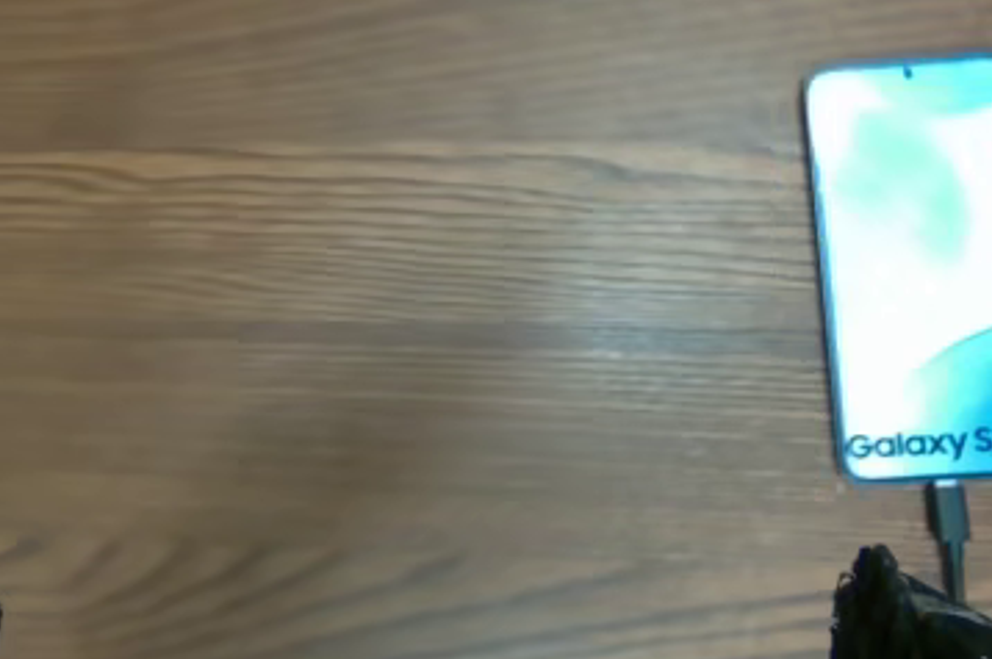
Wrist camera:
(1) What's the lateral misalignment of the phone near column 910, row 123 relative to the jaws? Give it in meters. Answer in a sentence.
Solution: The left-right offset of the phone near column 910, row 123 with respect to the end effector is 0.187 m to the right.
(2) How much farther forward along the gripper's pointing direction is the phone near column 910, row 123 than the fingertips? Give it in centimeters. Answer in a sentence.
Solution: Projected onto the approach axis, the distance from the fingertips to the phone near column 910, row 123 comes to 26.3 cm.
